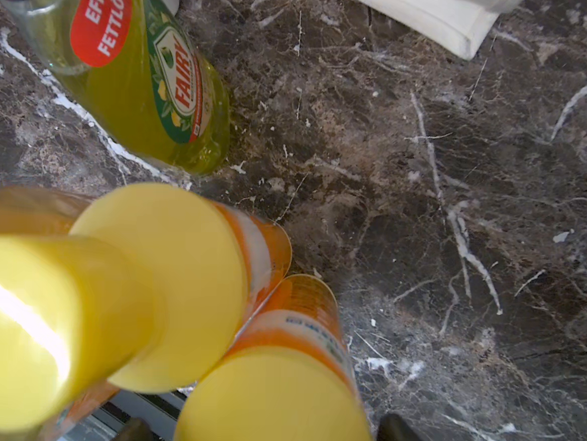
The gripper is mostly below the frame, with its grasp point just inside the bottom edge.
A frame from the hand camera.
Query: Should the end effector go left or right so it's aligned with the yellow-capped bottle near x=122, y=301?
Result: left
